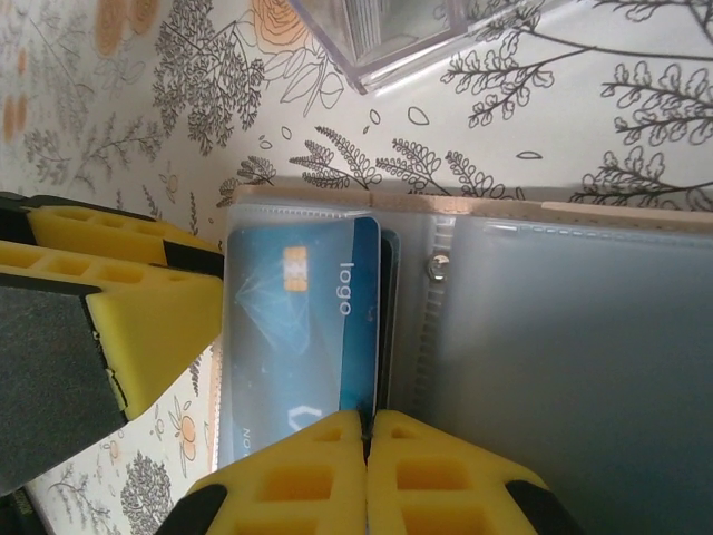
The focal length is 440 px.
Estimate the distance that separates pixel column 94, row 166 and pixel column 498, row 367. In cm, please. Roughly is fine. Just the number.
24

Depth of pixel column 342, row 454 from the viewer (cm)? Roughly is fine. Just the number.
7

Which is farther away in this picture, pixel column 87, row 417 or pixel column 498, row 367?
pixel column 87, row 417

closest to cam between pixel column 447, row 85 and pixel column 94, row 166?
pixel column 447, row 85

